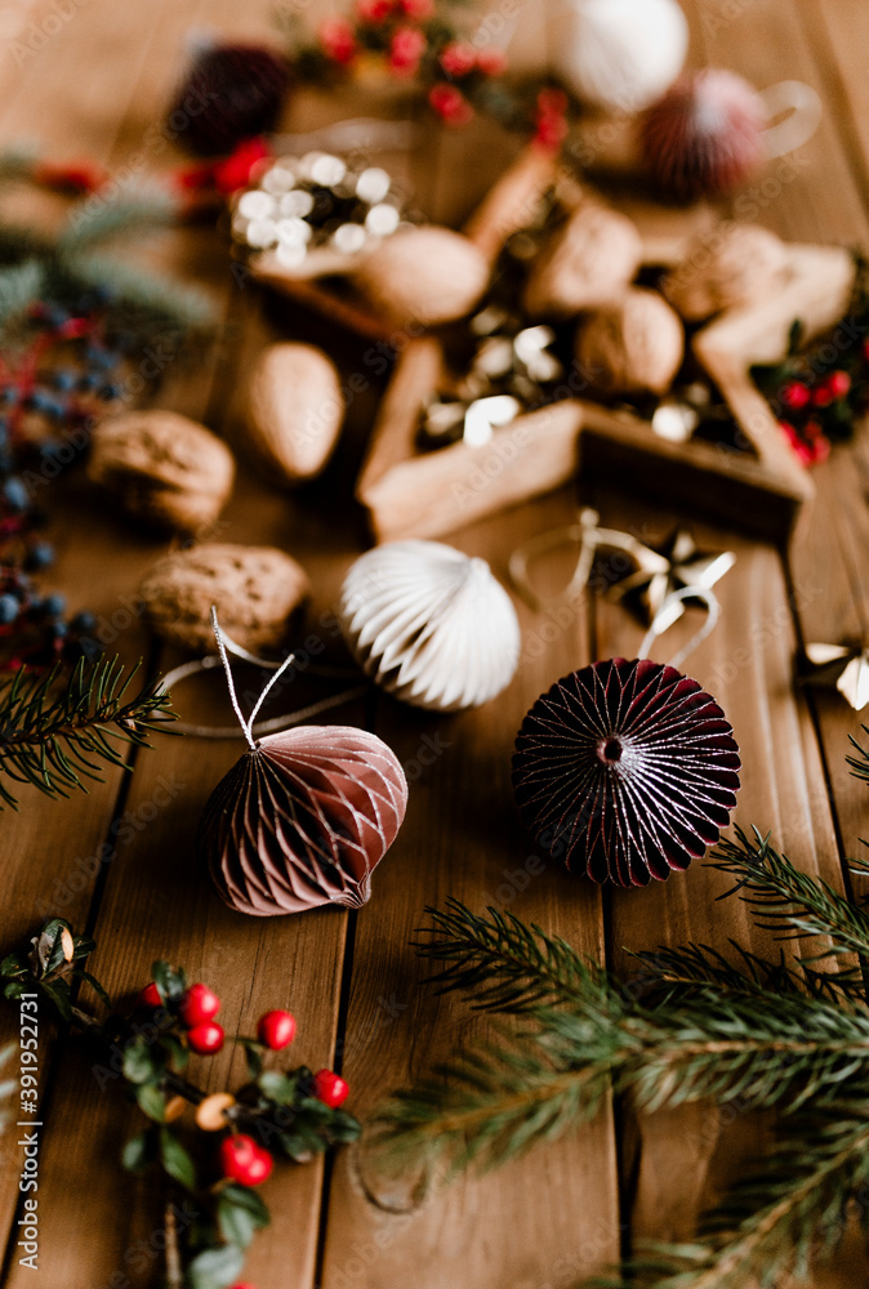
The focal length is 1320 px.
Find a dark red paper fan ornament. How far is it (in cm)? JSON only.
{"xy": [627, 771], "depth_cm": 28.7}
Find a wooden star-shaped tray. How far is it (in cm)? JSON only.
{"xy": [600, 427], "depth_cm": 35.8}
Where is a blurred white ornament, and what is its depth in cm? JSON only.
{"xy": [429, 624], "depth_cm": 31.2}
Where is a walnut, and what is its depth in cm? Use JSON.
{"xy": [227, 587], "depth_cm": 33.1}
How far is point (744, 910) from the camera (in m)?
0.305
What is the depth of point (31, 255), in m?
0.400
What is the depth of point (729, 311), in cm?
37.8
